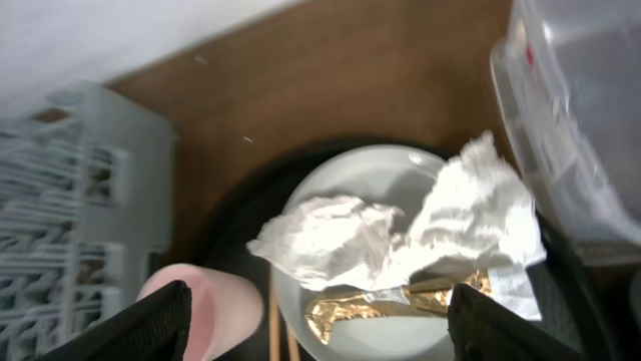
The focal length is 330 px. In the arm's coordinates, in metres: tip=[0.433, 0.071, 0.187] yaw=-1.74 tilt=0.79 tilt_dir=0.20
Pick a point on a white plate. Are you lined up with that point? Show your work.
White plate: at (382, 173)
Spot straight below the gripper: (389, 288)
Error right in the picture ≈ -0.008 m
Error up in the picture ≈ 0.097 m
Picture right, in the arm's axes = (cos(yaw), sin(yaw)) = (cos(-1.74), sin(-1.74)) = (-0.168, -0.986)
Picture up, in the arm's axes = (-sin(yaw), cos(yaw)) = (0.986, -0.168)
Move = error right × picture right + error up × picture up = -0.008 × (-0.168, -0.986) + 0.097 × (0.986, -0.168) = (0.097, -0.008) m
Goal = tip + move = (0.433, 0.071) + (0.097, -0.008) = (0.530, 0.063) m
Length of the move = √(0.097² + (-0.008)²) = 0.097 m
Lined up (within 0.02 m)? 0.097 ≥ 0.02, so no
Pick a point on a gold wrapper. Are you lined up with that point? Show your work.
Gold wrapper: at (419, 300)
Spot straight below the gripper: (389, 288)
Error right in the picture ≈ 0.017 m
Error up in the picture ≈ -0.007 m
Picture right, in the arm's axes = (cos(yaw), sin(yaw)) = (cos(-1.74), sin(-1.74)) = (-0.168, -0.986)
Picture up, in the arm's axes = (-sin(yaw), cos(yaw)) = (0.986, -0.168)
Move = error right × picture right + error up × picture up = 0.017 × (-0.168, -0.986) + (-0.007) × (0.986, -0.168) = (-0.010, -0.016) m
Goal = tip + move = (0.433, 0.071) + (-0.010, -0.016) = (0.423, 0.055) m
Length of the move = √((-0.010)² + (-0.016)²) = 0.019 m
Lined up (within 0.02 m)? 0.019 < 0.02, so yes
